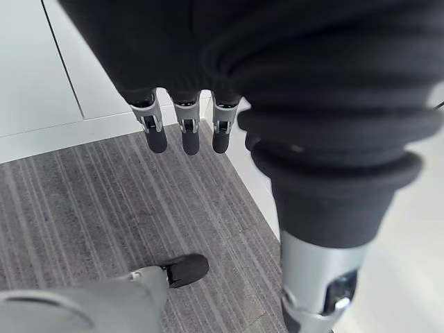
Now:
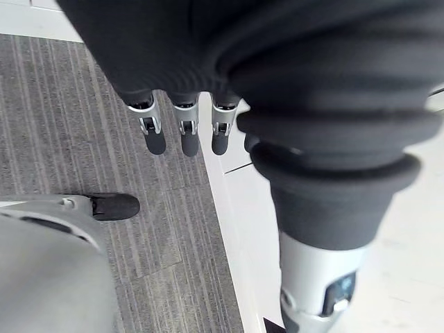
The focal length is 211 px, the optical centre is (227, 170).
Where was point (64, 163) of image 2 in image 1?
[134, 240]
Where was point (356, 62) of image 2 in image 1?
on the gripper
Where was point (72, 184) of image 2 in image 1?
[145, 258]
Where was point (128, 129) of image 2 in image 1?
[179, 192]
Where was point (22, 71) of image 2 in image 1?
[86, 173]
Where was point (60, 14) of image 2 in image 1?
[106, 118]
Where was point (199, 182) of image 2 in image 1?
[255, 221]
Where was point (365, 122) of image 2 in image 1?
on the gripper
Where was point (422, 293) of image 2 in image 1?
out of view
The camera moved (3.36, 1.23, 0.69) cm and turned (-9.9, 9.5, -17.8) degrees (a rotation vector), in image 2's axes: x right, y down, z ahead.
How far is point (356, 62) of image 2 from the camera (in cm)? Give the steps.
Same point in image 1: it moves with the camera, so can't triangulate
Depth by eye: about 4.8 cm
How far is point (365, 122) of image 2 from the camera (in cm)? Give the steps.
Same point in image 1: it moves with the camera, so can't triangulate
Depth by eye: about 5.3 cm
